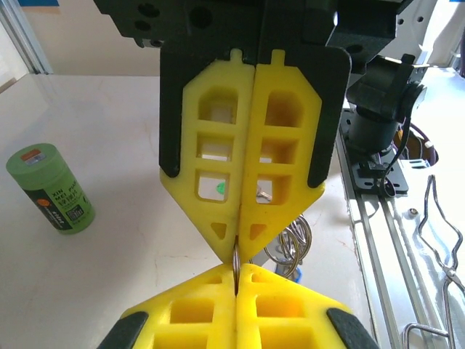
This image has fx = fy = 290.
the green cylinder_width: 2.0 in.
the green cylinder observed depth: 11.9 in.
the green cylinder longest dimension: 4.5 in.
